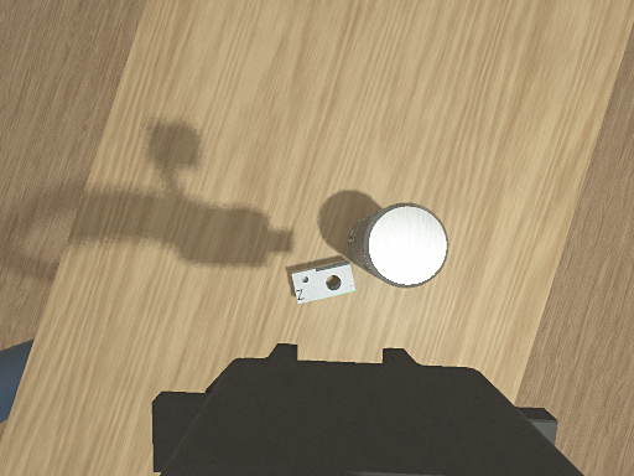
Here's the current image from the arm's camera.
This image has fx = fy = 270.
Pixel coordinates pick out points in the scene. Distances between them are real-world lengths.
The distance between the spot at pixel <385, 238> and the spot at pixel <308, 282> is 118 mm.
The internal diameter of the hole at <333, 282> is 18 mm.
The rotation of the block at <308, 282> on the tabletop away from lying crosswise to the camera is 12 deg.
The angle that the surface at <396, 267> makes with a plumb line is 90 deg.
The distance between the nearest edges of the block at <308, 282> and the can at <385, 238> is 6 mm.
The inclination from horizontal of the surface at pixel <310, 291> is 0 deg.
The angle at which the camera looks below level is 89 deg.
